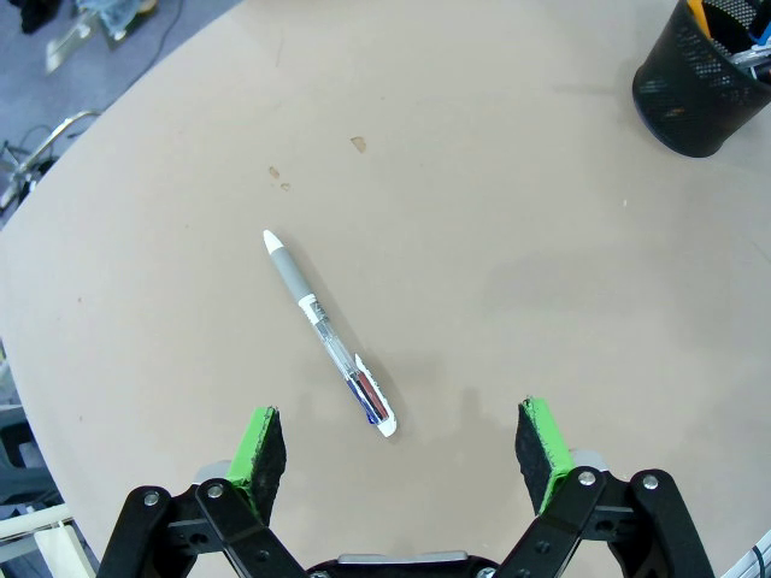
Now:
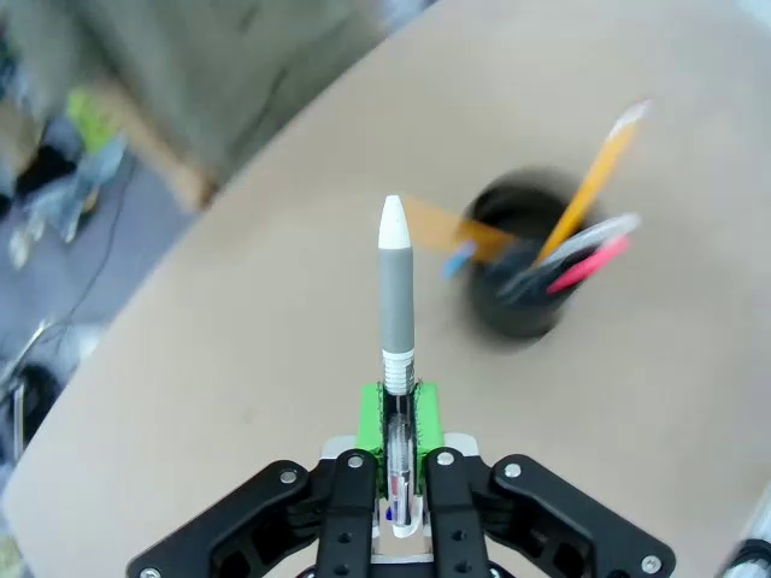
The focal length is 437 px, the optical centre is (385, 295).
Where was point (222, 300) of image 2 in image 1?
[348, 20]
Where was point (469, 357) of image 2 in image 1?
[636, 145]
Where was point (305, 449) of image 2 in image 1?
[425, 195]
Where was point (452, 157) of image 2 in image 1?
out of view
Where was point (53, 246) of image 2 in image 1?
[100, 43]
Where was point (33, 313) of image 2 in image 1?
[64, 108]
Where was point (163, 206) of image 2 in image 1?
hidden
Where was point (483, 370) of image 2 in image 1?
[649, 164]
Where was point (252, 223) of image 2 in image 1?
out of view
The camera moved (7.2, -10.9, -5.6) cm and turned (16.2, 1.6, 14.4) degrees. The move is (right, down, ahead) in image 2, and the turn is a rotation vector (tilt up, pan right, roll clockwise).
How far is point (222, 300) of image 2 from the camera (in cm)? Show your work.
In image 1: (348, 20)
Lens distortion: too large to triangulate
Depth ≈ 37.6 cm
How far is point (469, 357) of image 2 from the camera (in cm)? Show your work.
In image 1: (636, 145)
Lens distortion: too large to triangulate
Depth ≈ 32.3 cm
